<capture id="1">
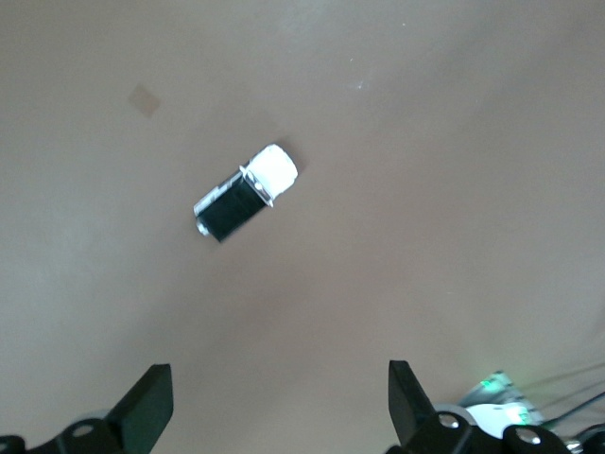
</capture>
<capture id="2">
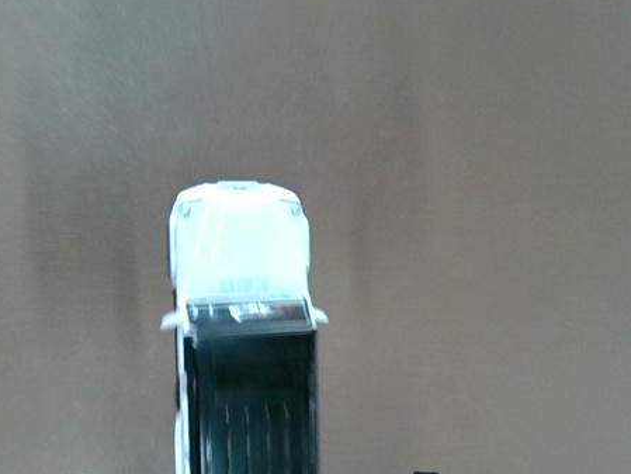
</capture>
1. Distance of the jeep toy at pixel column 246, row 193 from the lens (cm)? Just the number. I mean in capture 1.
41.6
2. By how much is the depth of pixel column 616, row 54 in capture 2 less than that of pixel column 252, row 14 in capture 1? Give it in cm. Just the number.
12.7
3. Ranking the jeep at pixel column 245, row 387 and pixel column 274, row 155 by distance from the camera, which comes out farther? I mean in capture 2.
pixel column 274, row 155
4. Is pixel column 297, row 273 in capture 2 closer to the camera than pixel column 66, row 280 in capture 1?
yes
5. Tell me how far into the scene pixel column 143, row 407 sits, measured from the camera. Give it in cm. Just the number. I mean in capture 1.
12.4
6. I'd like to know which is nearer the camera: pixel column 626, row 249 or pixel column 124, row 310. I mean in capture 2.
pixel column 124, row 310
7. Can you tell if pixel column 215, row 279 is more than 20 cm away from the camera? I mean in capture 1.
yes
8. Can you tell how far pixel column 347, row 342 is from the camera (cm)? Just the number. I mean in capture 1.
53.8
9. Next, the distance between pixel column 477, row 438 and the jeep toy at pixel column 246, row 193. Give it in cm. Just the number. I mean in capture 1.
35.0
